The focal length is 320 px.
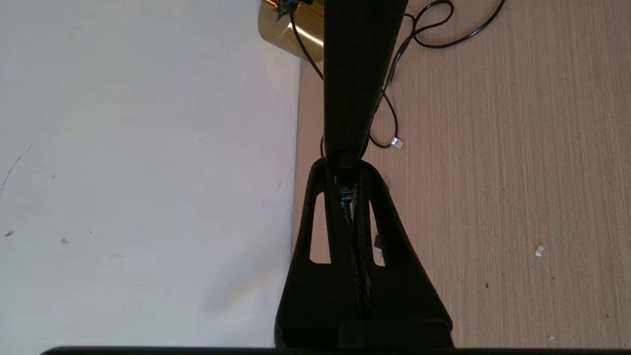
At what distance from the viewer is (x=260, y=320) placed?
1.730 ft

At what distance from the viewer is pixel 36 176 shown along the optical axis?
36.3 centimetres

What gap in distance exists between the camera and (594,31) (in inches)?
12.18

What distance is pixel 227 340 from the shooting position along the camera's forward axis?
19.21 inches

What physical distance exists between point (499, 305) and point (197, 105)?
1.547 ft

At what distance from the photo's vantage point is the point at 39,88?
14.72 inches

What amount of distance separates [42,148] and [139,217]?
0.13 metres

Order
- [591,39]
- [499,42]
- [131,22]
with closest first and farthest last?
[591,39] < [499,42] < [131,22]

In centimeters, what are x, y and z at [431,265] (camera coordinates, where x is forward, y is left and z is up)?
(39.1, -14.0, -10.0)

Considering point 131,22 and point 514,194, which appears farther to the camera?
point 131,22

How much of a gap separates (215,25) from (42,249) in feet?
1.30

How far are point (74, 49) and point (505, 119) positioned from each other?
1.700ft

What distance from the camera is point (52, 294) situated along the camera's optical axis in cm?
36.2

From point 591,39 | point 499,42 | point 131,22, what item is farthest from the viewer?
point 131,22

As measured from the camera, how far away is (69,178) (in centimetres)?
38.3

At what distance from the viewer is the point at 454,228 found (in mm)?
377

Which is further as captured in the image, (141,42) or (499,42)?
(141,42)

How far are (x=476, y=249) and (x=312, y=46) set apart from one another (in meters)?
0.40

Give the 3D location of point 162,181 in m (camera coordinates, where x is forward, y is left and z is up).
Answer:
(0.449, 0.212, 0.000)

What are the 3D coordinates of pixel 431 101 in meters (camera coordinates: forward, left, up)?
(0.422, -0.151, 0.105)

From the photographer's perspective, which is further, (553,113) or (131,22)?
(131,22)

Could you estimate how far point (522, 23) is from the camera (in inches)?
14.03

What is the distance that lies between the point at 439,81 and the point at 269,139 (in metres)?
0.29
